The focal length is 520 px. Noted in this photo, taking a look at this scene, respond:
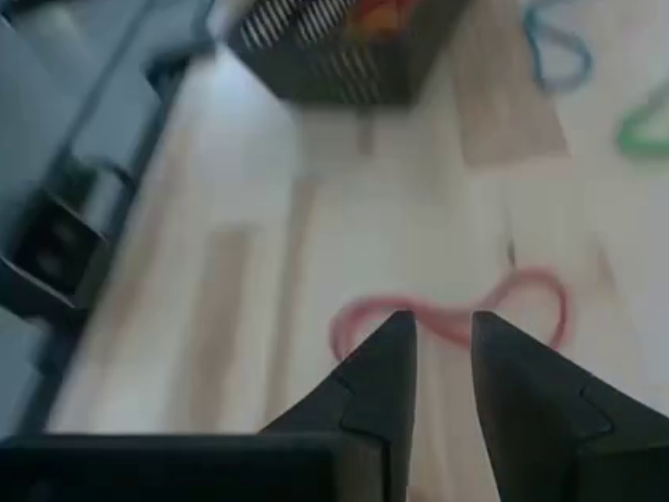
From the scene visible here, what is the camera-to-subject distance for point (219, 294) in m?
0.239

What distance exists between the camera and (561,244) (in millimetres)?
187

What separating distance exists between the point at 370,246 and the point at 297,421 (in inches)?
6.40

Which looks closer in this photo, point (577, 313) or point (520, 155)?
point (577, 313)

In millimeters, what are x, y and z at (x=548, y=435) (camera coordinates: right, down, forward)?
(28, 24, 64)

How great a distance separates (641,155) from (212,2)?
0.388m

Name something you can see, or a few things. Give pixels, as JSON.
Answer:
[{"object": "red band", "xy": [449, 316]}]

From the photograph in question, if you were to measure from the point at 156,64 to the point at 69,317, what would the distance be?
225mm

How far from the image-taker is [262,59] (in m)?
0.268

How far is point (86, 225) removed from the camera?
266mm

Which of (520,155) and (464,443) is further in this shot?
(520,155)

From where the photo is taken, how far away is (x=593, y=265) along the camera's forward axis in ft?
0.579

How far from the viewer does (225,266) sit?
0.813 feet

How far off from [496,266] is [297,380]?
8.6 centimetres

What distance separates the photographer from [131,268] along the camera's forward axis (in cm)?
27.3

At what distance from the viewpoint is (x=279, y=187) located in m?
0.269

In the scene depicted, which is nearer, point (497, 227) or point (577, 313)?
point (577, 313)

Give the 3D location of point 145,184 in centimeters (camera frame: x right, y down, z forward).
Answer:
(-10.9, -3.9, 31.6)
